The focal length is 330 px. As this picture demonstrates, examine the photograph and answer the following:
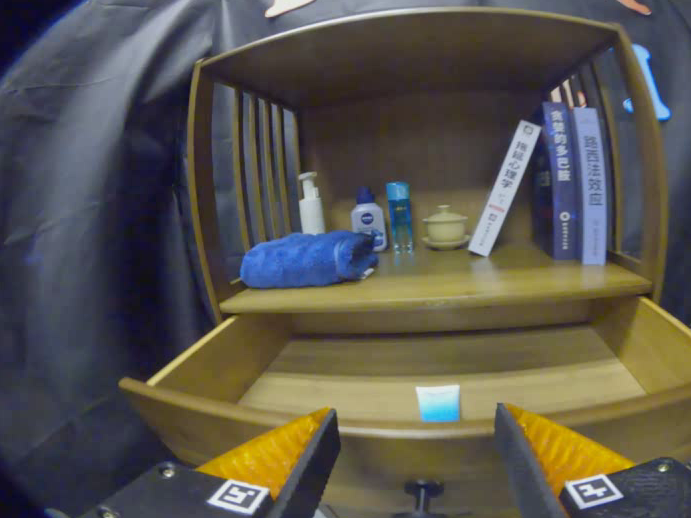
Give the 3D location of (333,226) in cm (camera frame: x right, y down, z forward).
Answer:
(-2.8, -8.0, 70.6)

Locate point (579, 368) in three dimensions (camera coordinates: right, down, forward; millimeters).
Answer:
(274, 149, 297)

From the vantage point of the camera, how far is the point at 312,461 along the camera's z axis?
0.093 m

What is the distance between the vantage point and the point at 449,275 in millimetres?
395

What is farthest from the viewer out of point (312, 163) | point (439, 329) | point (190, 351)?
point (312, 163)

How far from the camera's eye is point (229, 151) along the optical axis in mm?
813

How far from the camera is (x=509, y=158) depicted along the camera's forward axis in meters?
0.423

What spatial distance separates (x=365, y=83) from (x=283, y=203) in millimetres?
300

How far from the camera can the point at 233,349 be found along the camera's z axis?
0.378 metres

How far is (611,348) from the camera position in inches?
11.99

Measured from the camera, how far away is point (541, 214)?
463 mm

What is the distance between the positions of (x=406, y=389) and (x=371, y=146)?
1.759 feet

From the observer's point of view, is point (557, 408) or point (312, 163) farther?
point (312, 163)

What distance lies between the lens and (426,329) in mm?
461

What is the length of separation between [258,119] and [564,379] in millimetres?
638

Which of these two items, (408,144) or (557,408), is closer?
(557,408)

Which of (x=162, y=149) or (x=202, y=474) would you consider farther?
(x=162, y=149)

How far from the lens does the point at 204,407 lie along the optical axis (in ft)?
0.623

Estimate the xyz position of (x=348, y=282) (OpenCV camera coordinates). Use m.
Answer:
(0.003, 0.035, 0.430)

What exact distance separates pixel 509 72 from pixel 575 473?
0.632 m

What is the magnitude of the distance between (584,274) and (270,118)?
1.928ft

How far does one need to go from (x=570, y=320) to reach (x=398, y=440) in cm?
40.1

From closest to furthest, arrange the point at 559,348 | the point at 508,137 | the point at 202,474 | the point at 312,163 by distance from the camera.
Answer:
the point at 202,474
the point at 559,348
the point at 508,137
the point at 312,163
